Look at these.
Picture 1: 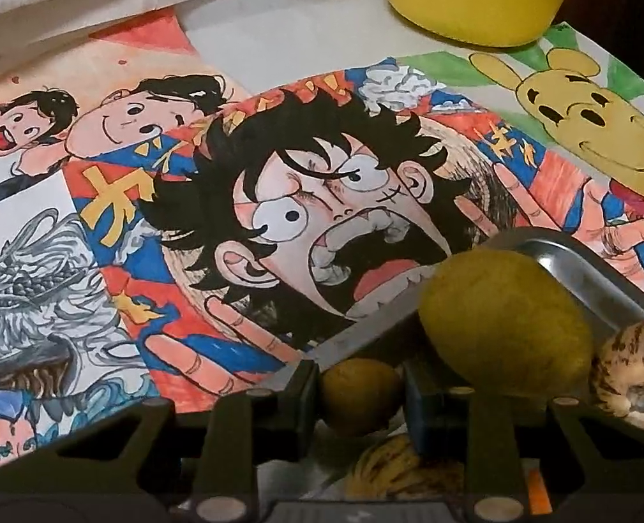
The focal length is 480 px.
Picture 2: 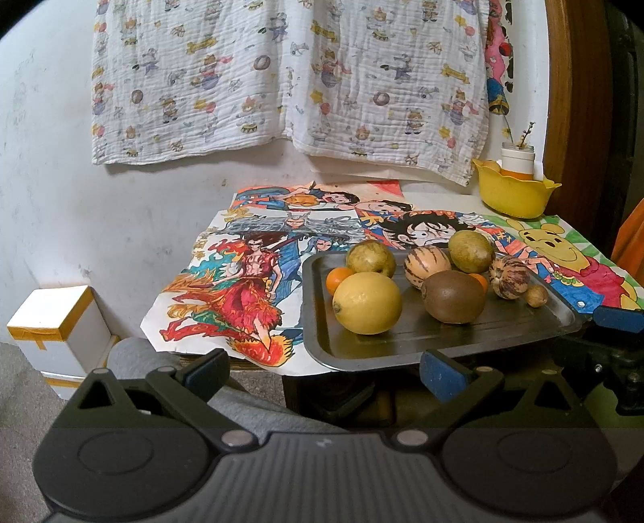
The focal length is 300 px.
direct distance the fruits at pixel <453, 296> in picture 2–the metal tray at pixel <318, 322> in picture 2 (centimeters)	12.4
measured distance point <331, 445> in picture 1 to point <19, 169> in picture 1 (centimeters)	25.5
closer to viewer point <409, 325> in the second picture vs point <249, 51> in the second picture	point <409, 325> in the second picture
